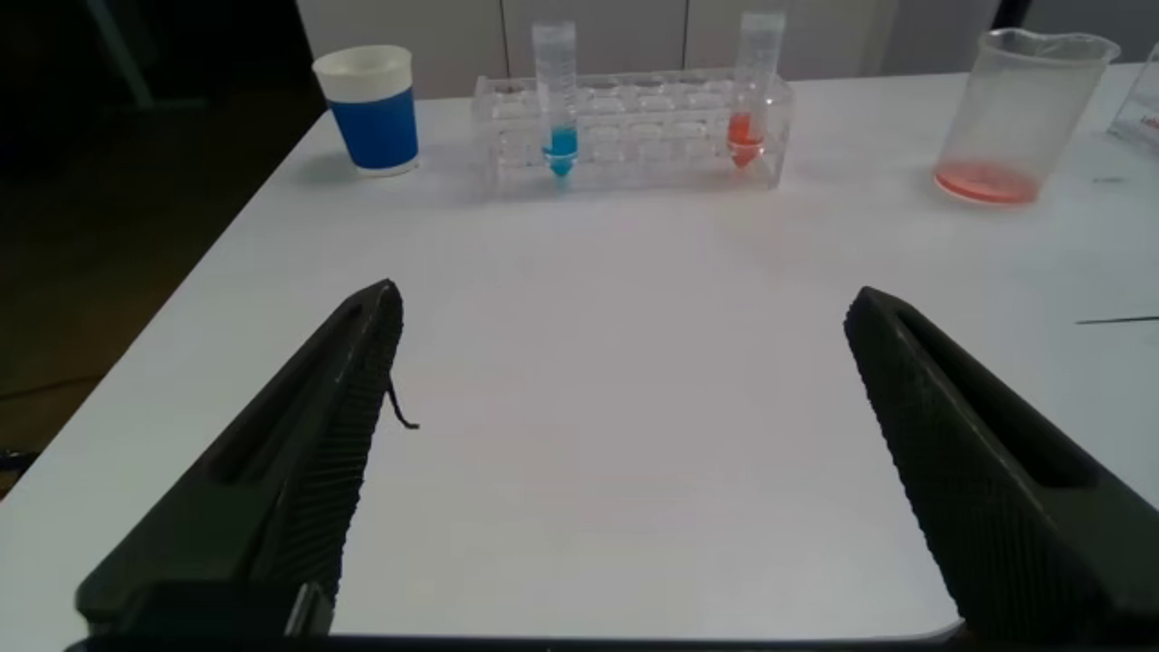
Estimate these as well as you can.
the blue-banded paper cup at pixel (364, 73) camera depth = 44.1cm
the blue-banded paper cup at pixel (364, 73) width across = 6.3cm
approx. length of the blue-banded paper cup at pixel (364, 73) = 10.3cm
